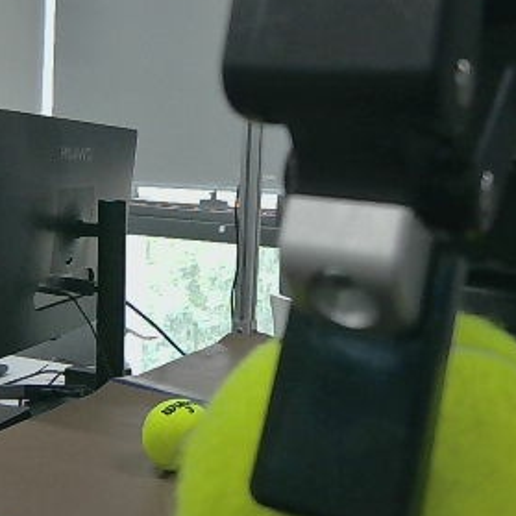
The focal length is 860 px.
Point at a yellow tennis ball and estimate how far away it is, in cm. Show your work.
Position in the image: (172, 418)
Endpoints: (153, 461), (182, 397)
Size in pixels = √((182 − 153)² + (461 − 397)²) = 70 px
True size ≈ 6.4 cm
Depth = focal length × true size ÷ size in pixels = 860 × 6.4 ÷ 70 = 78.6 cm
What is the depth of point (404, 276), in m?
0.103
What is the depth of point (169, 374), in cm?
116.3
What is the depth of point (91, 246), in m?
1.300
